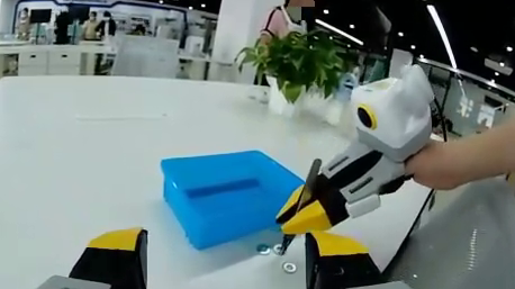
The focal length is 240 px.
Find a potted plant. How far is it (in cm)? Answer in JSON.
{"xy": [301, 65], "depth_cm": 73.7}
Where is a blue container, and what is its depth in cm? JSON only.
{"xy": [224, 198], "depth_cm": 33.1}
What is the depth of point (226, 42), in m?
3.327
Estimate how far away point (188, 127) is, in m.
0.583
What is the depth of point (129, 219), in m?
0.253
